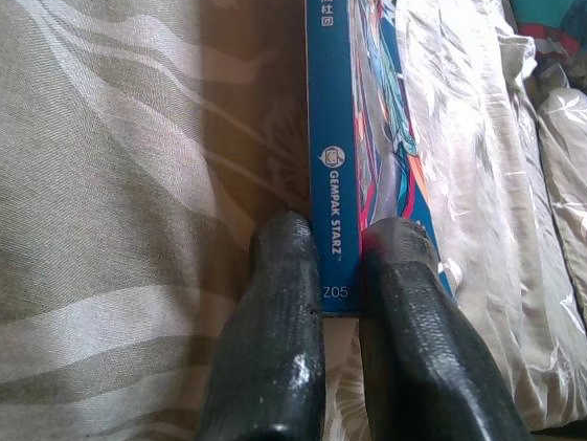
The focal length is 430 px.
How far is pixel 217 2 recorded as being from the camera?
12.2 cm

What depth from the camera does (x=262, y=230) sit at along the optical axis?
0.322 ft

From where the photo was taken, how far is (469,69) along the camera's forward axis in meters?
0.430

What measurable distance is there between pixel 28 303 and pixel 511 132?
0.573 metres

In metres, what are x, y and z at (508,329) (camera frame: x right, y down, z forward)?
(0.164, 0.083, 0.316)

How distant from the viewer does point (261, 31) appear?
5.25 inches

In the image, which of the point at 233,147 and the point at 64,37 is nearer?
the point at 64,37

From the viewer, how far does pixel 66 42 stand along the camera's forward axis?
8.6 cm

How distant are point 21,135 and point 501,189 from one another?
453 mm

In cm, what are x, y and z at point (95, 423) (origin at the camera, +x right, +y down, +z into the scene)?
(-3.8, 3.9, 8.2)

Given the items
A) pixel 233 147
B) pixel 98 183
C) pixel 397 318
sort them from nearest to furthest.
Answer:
pixel 397 318, pixel 98 183, pixel 233 147

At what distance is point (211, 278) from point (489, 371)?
0.063 metres

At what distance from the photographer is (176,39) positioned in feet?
0.349

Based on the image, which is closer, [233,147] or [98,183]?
[98,183]

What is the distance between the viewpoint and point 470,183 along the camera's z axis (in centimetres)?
32.6

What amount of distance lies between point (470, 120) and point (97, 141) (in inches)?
14.00

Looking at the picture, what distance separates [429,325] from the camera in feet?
0.202

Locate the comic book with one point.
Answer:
(379, 167)
